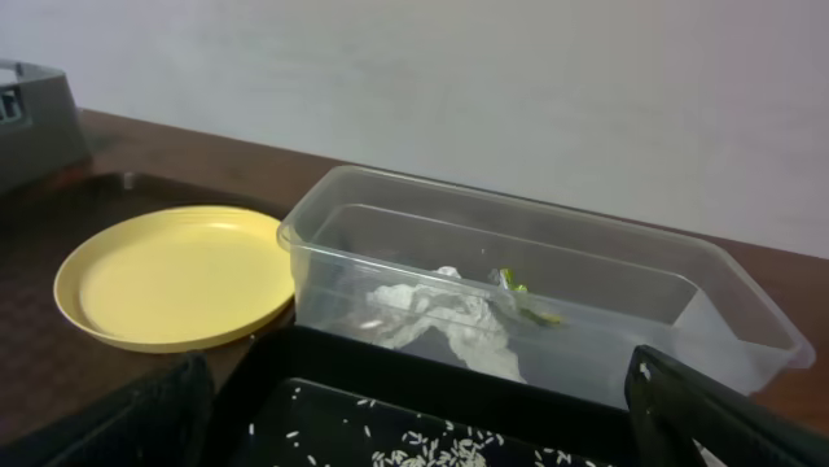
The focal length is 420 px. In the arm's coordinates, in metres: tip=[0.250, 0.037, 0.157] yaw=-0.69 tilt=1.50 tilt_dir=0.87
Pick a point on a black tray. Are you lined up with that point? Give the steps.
Black tray: pixel (308, 371)
Where the gripper would land, going straight down: below the picture
Offset right in the picture ≈ -0.051 m
Offset up in the picture ≈ 0.134 m
Picture right, in the arm's axes = (cos(yaw), sin(yaw)) = (cos(-0.69), sin(-0.69)) = (0.771, -0.637)
Picture up, in the arm's axes = (-sin(yaw), cos(yaw)) = (0.637, 0.771)
Move = offset right × picture right + offset up × picture up = -0.051 × (0.771, -0.637) + 0.134 × (0.637, 0.771) = (0.046, 0.136) m
New position = tip + move = (0.250, 0.037) + (0.046, 0.136) = (0.296, 0.173) m
Length of the move = √(0.046² + 0.136²) = 0.144 m
Lined up (within 0.02 m)? 0.144 ≥ 0.02, so no
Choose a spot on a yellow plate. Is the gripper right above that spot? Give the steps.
Yellow plate: pixel (174, 283)
Where the gripper would land, going straight down: below the picture
Offset right in the picture ≈ -0.180 m
Offset up in the picture ≈ 0.215 m
Picture right, in the arm's axes = (cos(yaw), sin(yaw)) = (cos(-0.69), sin(-0.69)) = (0.771, -0.637)
Picture up, in the arm's axes = (-sin(yaw), cos(yaw)) = (0.637, 0.771)
Move = offset right × picture right + offset up × picture up = -0.180 × (0.771, -0.637) + 0.215 × (0.637, 0.771) = (-0.002, 0.280) m
New position = tip + move = (0.250, 0.037) + (-0.002, 0.280) = (0.248, 0.317) m
Length of the move = √((-0.002)² + 0.280²) = 0.280 m
Lined up (within 0.02 m)? 0.280 ≥ 0.02, so no
